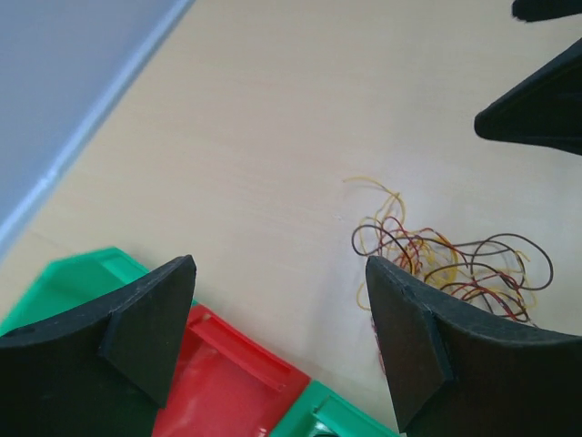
Of the two, pixel (307, 95) and pixel (356, 208), the farther is pixel (307, 95).
The scene depth at pixel (260, 295) is 345 mm.
Weighing pixel (311, 370) against pixel (356, 203) for camera distance, the nearer is pixel (311, 370).
Along the camera's viewing axis, pixel (456, 191) is 351 mm out.
Measured in 3D, the distance from pixel (311, 370) to pixel (356, 208) is 160 mm.
Straight-line distance, pixel (110, 267) to pixel (260, 295): 146 mm.
